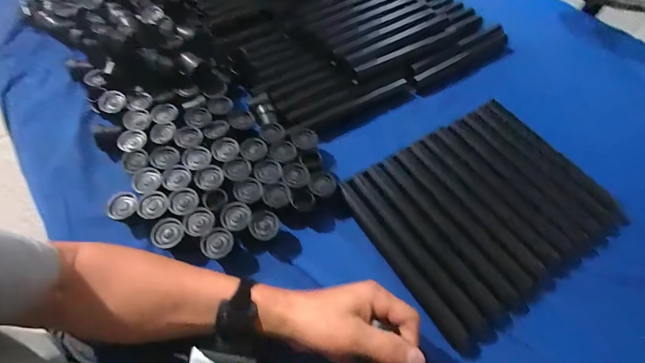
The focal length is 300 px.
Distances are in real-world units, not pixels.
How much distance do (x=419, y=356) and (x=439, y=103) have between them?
0.402 m

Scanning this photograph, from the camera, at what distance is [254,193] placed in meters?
0.381

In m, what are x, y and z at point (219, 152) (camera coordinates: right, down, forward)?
(-0.139, -0.039, 0.410)

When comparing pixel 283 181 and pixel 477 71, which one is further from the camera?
pixel 477 71

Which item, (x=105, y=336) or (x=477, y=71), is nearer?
(x=105, y=336)

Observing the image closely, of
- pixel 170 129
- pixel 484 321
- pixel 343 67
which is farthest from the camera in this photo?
pixel 343 67

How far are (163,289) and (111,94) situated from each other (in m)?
0.330

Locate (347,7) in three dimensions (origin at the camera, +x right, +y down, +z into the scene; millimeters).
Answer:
(45, -323, 563)

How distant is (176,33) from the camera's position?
1.605ft

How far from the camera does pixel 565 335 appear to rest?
0.333 m

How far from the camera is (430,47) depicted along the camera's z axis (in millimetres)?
539

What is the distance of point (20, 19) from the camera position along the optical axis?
0.567 metres

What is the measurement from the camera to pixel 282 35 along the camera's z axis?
1.806 feet

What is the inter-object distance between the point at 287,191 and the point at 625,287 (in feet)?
1.380

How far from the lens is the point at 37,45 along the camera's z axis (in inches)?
22.03

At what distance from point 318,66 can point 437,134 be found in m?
0.229

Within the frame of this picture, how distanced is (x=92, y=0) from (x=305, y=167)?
19.09 inches

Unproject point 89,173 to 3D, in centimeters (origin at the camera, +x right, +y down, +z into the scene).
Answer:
(-33.1, -1.2, 43.0)

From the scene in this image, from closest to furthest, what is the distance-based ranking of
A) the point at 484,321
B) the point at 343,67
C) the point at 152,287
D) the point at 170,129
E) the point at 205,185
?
the point at 152,287 < the point at 484,321 < the point at 205,185 < the point at 170,129 < the point at 343,67

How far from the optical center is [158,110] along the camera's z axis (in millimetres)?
442

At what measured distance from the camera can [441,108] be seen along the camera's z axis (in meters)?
0.514

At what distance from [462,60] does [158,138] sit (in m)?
0.516

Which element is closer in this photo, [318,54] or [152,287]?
[152,287]
